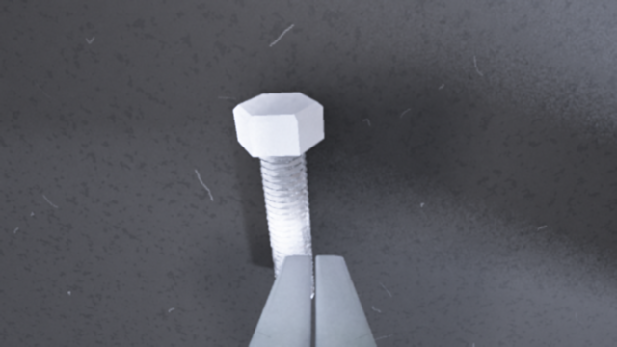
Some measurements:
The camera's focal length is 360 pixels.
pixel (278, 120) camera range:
10.5 cm
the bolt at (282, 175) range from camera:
12.0 cm
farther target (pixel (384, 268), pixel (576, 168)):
pixel (384, 268)
